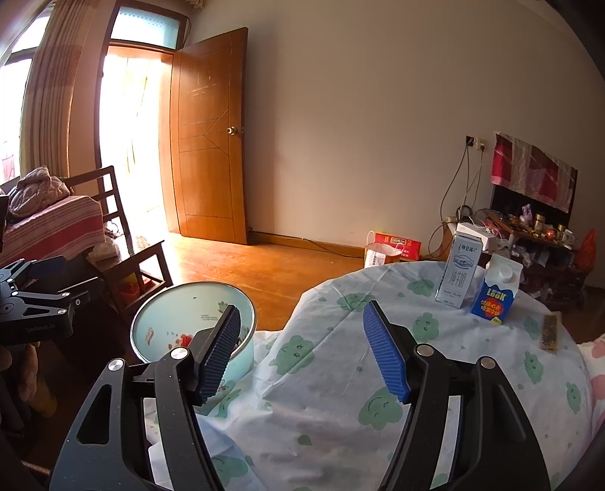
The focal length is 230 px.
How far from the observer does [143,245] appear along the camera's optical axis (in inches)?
37.94

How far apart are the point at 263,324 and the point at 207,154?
4.713 ft

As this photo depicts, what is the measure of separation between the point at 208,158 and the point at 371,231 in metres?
1.460

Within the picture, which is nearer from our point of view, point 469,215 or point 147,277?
point 147,277

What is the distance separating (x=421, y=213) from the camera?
1.554 metres

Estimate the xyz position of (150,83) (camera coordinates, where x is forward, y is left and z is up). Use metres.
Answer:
(2.227, 2.156, 2.392)

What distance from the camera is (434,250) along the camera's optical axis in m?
1.614

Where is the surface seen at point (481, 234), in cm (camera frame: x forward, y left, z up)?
(102.3, -102.8, 7.4)

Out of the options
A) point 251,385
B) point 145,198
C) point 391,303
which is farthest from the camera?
point 145,198

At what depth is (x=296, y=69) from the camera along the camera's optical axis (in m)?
1.385

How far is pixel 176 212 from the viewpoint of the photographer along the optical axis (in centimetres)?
210.6

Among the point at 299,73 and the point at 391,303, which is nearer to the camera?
the point at 391,303

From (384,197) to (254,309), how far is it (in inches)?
58.87

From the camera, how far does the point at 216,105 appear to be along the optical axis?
1.541 m

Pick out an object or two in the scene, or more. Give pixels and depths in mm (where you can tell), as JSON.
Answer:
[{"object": "flat dark wrapper", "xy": [550, 332]}, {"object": "tall white milk carton", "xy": [457, 274], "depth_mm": 335}, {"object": "blue carton", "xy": [495, 292], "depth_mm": 292}, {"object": "cluttered cabinet", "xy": [529, 234]}]

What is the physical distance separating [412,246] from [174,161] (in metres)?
2.141

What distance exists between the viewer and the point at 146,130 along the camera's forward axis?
2.459 meters

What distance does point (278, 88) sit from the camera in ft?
4.879
